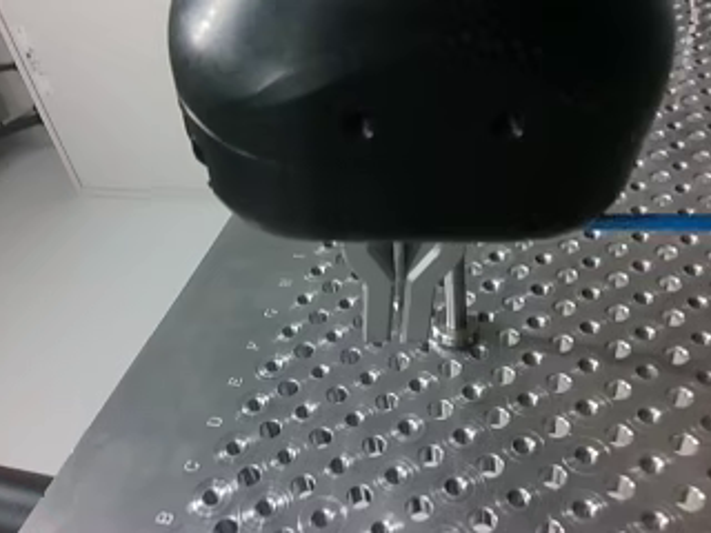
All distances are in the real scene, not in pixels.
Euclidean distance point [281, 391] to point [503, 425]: 86 mm
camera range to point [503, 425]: 240 mm
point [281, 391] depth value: 264 mm
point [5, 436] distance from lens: 1198 mm
